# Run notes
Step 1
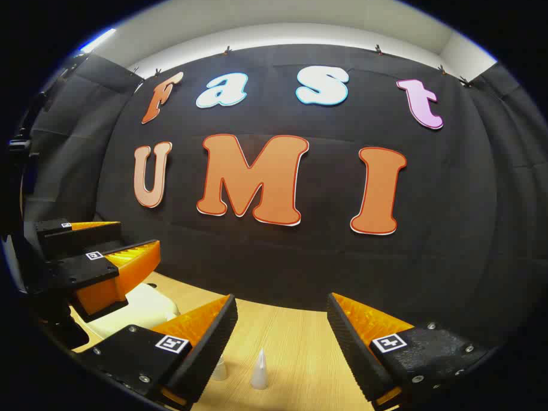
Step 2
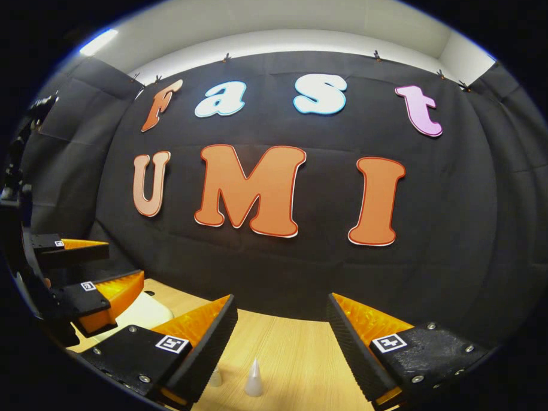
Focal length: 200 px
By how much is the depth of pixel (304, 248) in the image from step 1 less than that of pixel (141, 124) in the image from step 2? 18.4 cm
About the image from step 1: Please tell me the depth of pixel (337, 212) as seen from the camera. 55.4 cm
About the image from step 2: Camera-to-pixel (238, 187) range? 60.4 cm
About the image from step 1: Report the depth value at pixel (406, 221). 51.1 cm
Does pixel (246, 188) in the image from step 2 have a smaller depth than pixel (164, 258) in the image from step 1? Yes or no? yes
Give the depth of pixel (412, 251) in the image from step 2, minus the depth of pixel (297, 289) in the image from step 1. -11.9 cm
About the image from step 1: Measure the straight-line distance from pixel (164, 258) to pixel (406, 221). 94.6 cm
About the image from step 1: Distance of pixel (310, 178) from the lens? 56.4 cm
